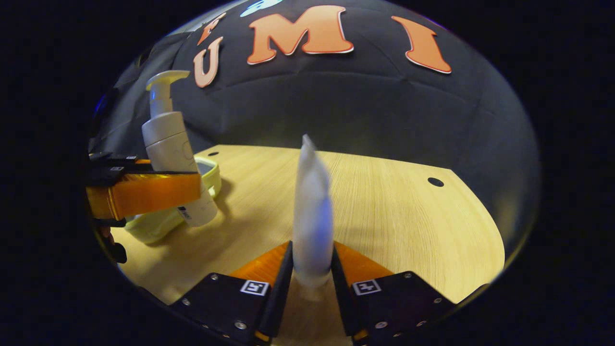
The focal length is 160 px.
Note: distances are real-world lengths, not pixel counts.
**Question:** Judging from the image, how far is pixel (253, 132) from pixel (277, 287)? Reply in plain English.
**Answer:** I get 24.0 inches.

**Question:** Find the distance between pixel (273, 119) and the camera. Reply in plain English.
**Answer:** The camera is 19.9 inches from pixel (273, 119).

**Question:** How far away from the viewer does pixel (253, 132) sit? Reply in plain English.
**Answer:** 22.5 inches, roughly.

**Question:** If I'm looking through this camera, how far away is pixel (277, 287)? Reply in plain English.
**Answer:** 2.7 inches from the camera.

